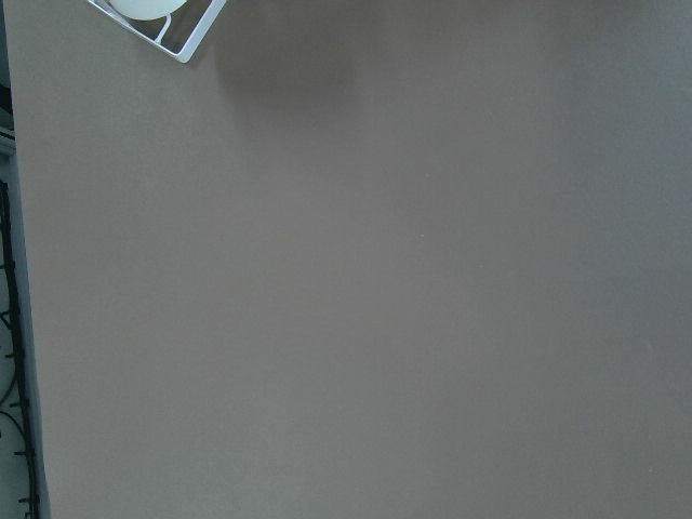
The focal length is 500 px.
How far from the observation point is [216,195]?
0.410m

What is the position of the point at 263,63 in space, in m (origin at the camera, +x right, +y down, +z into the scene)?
(-0.068, -0.163, 0.411)

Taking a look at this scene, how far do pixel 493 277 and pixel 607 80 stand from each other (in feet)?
0.555

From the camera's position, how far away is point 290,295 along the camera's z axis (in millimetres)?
396

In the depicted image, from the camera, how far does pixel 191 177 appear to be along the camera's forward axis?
0.414 m

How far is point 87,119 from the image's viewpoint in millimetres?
429

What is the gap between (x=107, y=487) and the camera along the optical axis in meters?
0.407

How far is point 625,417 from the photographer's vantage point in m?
0.357

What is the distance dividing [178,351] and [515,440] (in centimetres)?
26.7

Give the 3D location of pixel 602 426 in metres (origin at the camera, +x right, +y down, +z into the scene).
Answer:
(0.183, 0.117, 0.359)

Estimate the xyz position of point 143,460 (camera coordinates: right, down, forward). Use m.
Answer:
(-0.164, 0.159, 0.404)

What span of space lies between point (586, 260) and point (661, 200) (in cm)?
6.8

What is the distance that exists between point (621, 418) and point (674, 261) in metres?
0.119

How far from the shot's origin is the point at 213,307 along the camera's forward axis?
404 mm

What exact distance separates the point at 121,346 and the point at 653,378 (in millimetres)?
407

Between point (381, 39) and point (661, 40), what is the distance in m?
0.208

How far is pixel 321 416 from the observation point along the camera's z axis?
0.387 m

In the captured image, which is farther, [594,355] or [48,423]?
[48,423]

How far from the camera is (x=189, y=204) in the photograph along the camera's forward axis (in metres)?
0.413

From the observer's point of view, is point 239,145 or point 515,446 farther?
point 239,145

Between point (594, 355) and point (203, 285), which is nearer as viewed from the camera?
point (594, 355)
